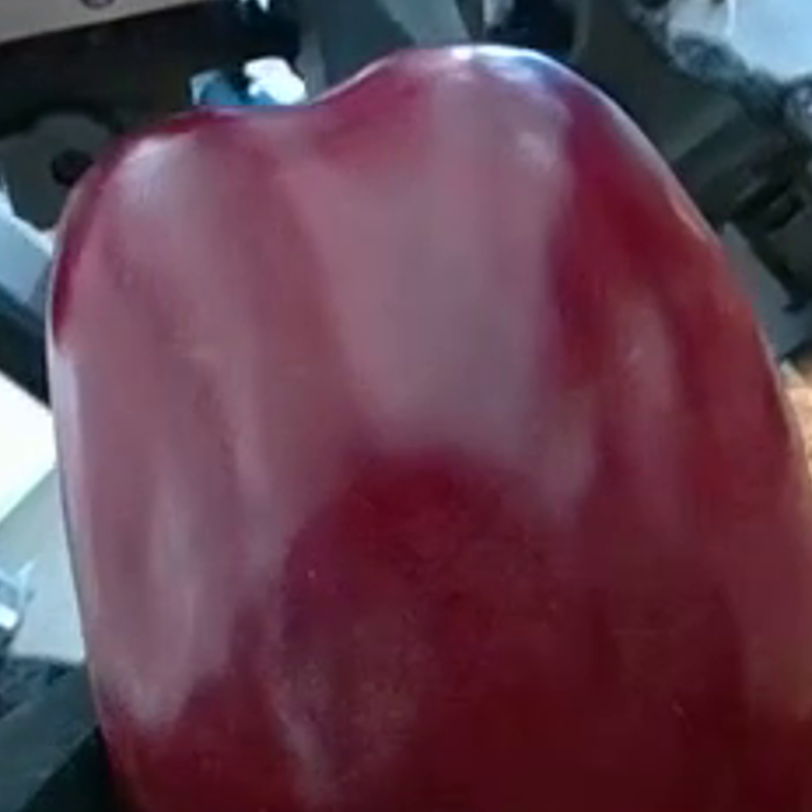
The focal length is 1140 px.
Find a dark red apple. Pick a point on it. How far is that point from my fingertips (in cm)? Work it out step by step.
Where the fingertips would meet: pixel (488, 686), depth ≈ 10.9 cm
Dark red apple: pixel (470, 603), depth ≈ 7.1 cm
Forward = object depth - fingertip depth = 7.1 - 10.9 = -3.8 cm
Right of the fingertips ≈ -0.5 cm
Down from the fingertips ≈ -1.2 cm
Straight-line distance = √(forward² + right² + down²) = √((-3.8)² + (-0.5)² + (-1.2)²) = 4.0 cm
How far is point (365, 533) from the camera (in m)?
0.071
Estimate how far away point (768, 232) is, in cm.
62.3
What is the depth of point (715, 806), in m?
0.074
